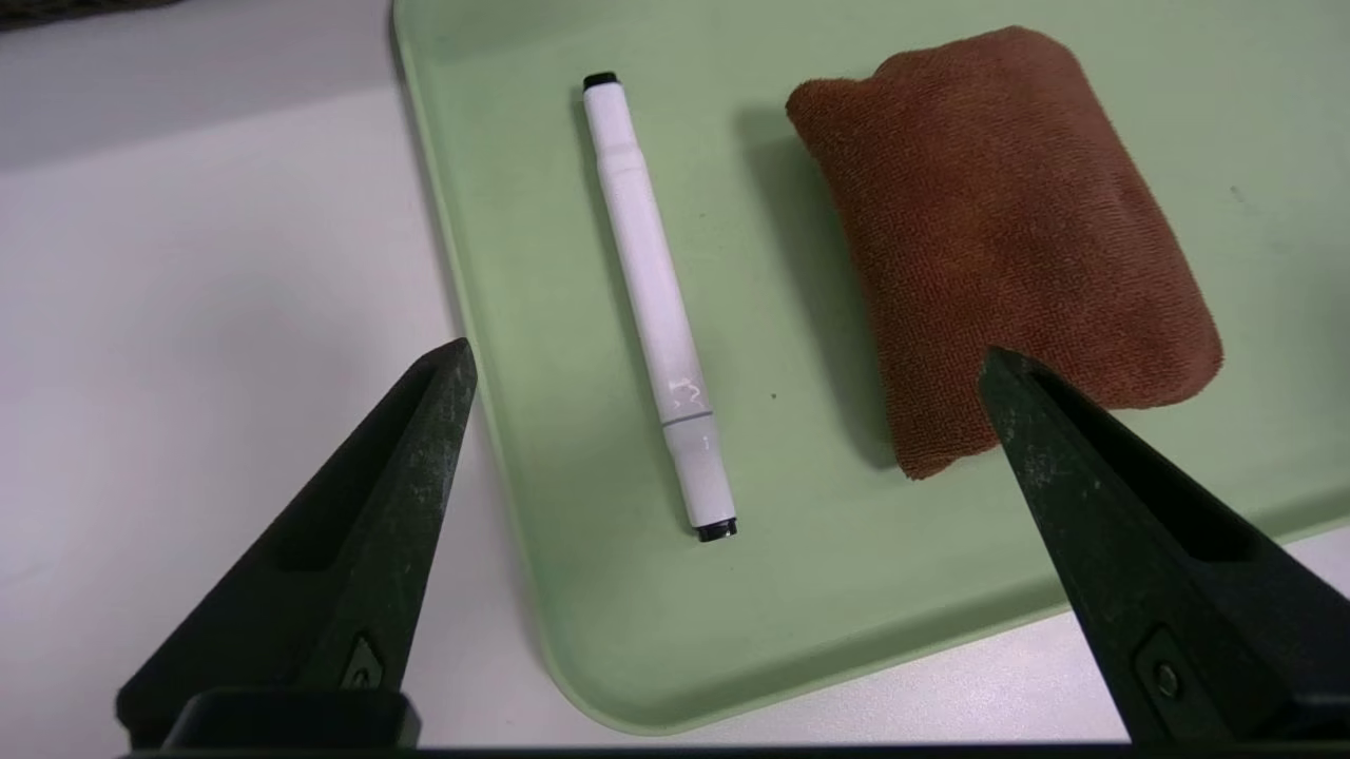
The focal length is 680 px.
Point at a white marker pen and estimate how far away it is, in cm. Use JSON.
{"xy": [659, 307], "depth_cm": 20.6}
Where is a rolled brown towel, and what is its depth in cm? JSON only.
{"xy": [1002, 233], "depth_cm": 17.9}
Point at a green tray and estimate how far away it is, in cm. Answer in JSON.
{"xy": [505, 348], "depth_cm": 21.5}
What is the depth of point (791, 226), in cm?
22.8
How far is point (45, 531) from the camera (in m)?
0.20
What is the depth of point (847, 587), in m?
0.21
